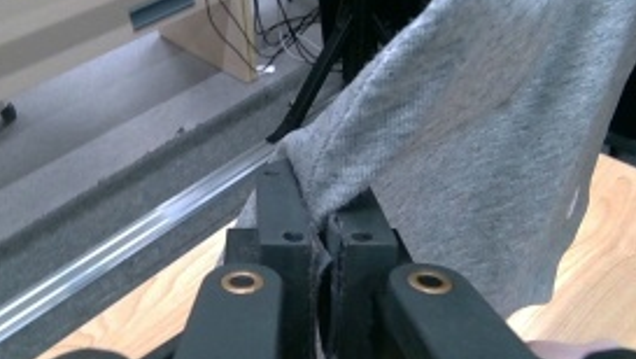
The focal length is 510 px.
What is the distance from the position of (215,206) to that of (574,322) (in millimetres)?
1025

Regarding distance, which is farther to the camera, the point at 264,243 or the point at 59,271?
the point at 59,271

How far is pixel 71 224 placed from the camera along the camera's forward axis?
1275mm

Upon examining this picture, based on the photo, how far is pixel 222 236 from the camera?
0.48 meters

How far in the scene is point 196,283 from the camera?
45.0 cm

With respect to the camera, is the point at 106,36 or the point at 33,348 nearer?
the point at 33,348

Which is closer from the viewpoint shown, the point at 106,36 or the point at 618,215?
the point at 618,215

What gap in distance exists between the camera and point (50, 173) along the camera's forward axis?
1.42 m

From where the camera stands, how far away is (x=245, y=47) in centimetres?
167.0

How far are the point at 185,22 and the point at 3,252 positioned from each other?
102.2cm

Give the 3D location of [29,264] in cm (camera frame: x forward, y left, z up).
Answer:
(118.5, 72.2, -21.4)

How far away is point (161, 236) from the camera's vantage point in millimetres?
1256

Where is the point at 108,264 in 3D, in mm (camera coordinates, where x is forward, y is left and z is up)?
(1186, 513, -209)

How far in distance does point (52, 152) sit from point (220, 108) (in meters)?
0.55

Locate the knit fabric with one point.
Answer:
(483, 92)

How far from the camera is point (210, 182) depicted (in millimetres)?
1388

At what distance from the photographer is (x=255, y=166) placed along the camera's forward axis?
1433 millimetres

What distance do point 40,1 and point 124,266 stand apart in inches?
26.18
